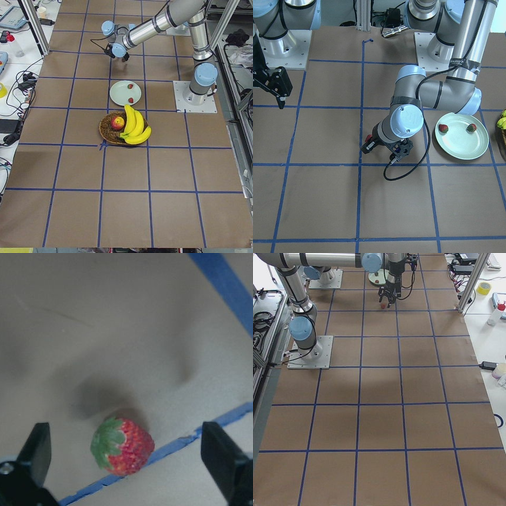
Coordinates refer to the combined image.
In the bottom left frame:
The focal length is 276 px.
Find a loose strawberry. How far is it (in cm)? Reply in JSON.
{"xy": [122, 446], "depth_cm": 14.6}
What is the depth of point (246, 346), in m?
0.136
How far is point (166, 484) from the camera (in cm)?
20.5
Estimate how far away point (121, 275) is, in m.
0.118
